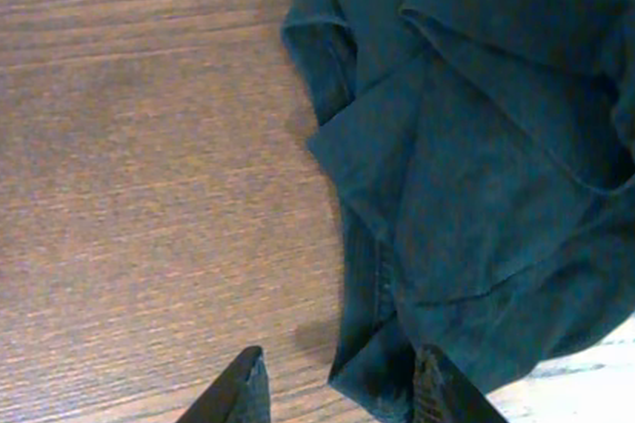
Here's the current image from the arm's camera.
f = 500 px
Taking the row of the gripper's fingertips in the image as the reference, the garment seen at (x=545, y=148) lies above it.
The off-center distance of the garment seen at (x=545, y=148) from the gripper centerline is 8.1 cm to the right.
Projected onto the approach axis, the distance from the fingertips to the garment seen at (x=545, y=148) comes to 11.9 cm.
